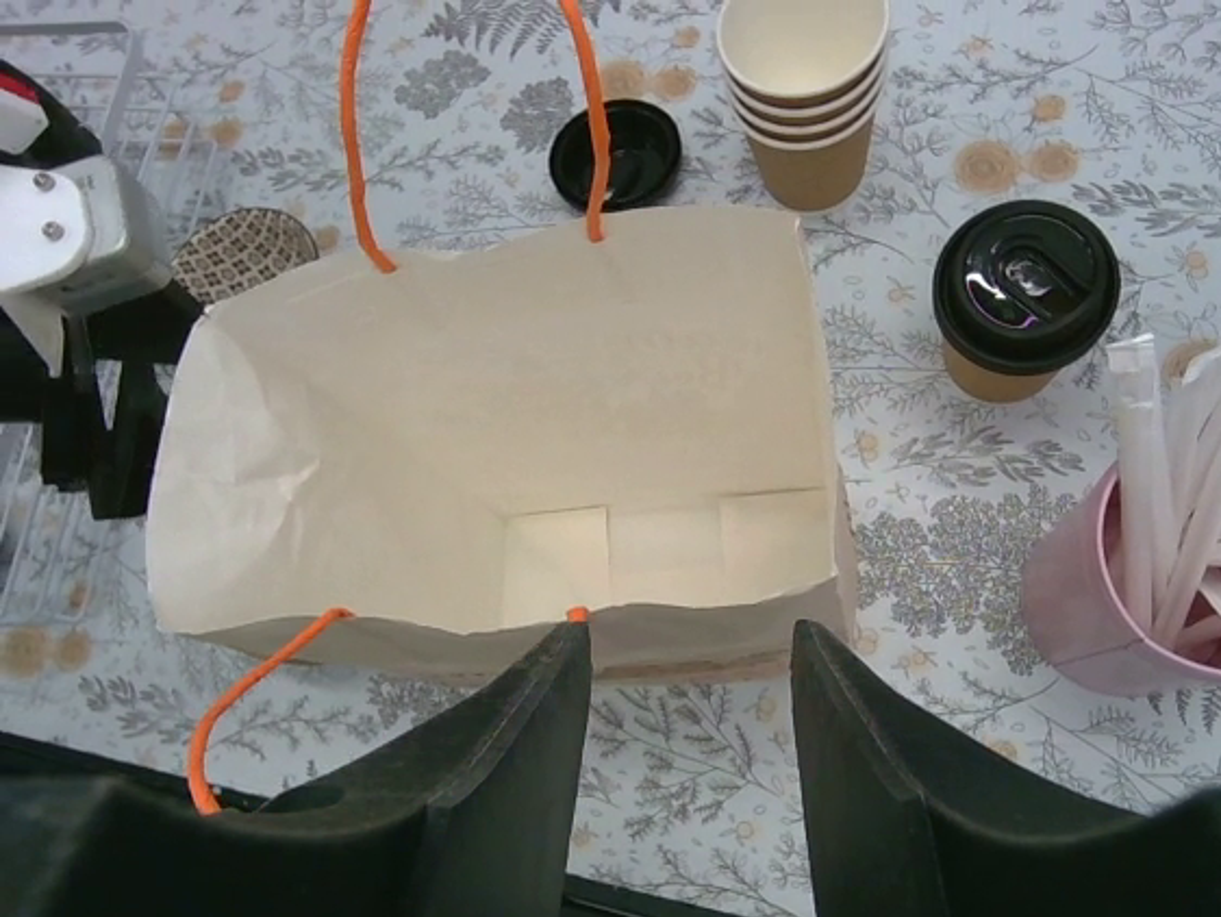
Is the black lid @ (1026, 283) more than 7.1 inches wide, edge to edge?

No

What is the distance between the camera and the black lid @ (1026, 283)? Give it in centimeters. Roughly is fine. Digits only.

41

